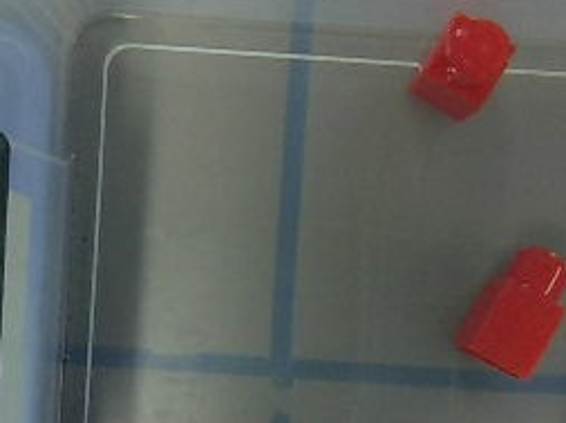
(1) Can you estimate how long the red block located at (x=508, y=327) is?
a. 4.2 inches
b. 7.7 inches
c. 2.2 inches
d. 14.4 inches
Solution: c.
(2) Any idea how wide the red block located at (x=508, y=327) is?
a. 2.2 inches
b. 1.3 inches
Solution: b.
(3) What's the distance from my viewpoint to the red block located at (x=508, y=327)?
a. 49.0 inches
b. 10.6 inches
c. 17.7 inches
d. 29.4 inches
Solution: c.
